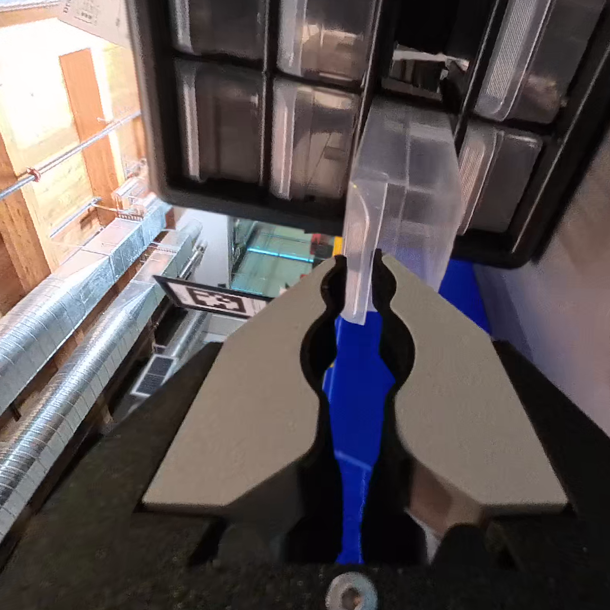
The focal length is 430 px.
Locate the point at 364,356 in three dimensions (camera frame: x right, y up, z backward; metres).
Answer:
(0.035, -0.027, -0.228)

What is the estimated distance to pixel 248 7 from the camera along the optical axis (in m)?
0.186

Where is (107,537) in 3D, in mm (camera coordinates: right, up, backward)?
(-26, -32, -64)

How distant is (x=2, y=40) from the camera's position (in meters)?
2.713

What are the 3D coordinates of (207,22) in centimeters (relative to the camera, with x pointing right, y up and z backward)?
(-3.9, 12.1, -19.0)

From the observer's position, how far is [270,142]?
218 mm

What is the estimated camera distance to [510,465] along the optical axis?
0.066 metres

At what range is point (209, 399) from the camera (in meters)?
0.085

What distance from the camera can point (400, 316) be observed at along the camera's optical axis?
0.335 ft

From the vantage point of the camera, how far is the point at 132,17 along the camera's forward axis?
18.7 centimetres

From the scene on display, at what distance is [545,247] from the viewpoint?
0.711 feet

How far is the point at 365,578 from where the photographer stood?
5.2 centimetres
